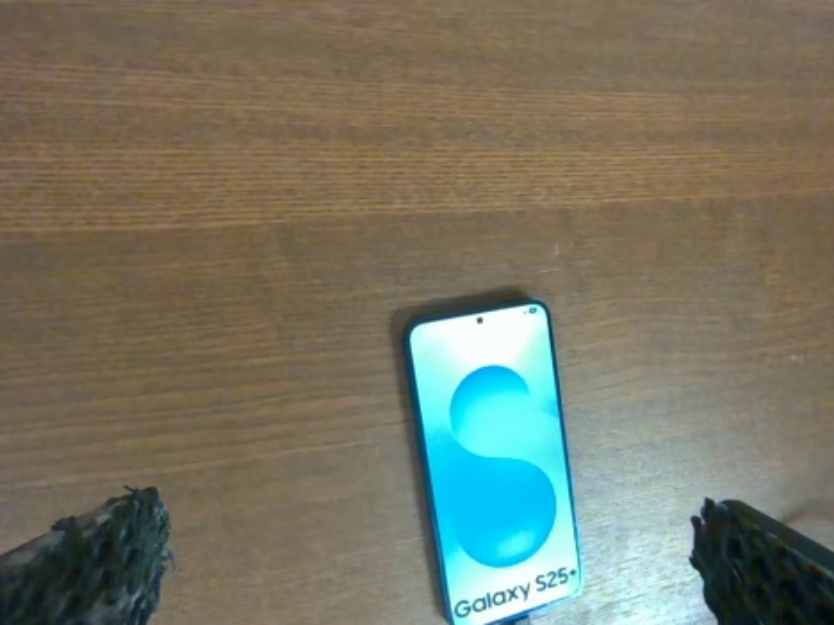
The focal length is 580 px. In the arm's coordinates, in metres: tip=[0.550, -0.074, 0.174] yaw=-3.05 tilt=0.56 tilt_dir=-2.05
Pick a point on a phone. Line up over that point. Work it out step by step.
Phone: pixel (482, 353)
Where the gripper would land: (313, 395)
Error right in the picture ≈ 0.079 m
Error up in the picture ≈ 0.020 m
Picture right, in the arm's axes = (cos(yaw), sin(yaw)) = (cos(-3.05), sin(-3.05)) = (-0.996, -0.091)
Picture up, in the arm's axes = (-sin(yaw), cos(yaw)) = (0.091, -0.996)
Move = error right × picture right + error up × picture up = 0.079 × (-0.996, -0.091) + 0.020 × (0.091, -0.996) = (-0.077, -0.027) m
New position = tip + move = (0.550, -0.074) + (-0.077, -0.027) = (0.473, -0.101) m
Length of the move = √((-0.077)² + (-0.027)²) = 0.082 m
Already lined up (within 0.02 m)? 0.082 ≥ 0.02, so no
